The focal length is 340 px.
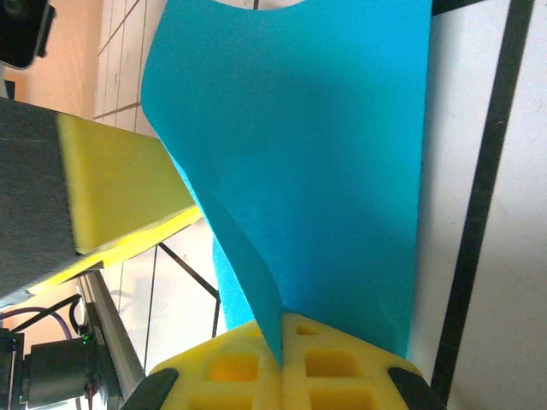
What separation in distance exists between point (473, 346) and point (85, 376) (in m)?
0.405

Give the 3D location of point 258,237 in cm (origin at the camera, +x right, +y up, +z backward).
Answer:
(-0.4, -0.8, -9.5)

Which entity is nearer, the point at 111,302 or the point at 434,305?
the point at 434,305

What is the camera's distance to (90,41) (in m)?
0.580

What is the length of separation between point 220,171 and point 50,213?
43 mm

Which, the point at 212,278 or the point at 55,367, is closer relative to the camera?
the point at 212,278

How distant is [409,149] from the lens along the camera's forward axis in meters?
0.076

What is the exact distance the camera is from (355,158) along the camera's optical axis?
0.285ft

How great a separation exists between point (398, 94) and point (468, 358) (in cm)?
5.8

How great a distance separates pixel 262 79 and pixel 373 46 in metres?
0.035

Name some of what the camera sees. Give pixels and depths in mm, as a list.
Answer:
- paper (325,154): 93 mm

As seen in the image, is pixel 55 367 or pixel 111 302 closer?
pixel 55 367

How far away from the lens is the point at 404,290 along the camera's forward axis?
3.04 inches

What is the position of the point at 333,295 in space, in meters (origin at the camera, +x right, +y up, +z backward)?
(0.016, -0.023, -0.089)

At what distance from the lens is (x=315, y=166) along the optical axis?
0.095 m

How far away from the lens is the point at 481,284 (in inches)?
2.50

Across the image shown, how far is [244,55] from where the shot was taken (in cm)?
10.5

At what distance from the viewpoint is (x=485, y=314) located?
6.3cm
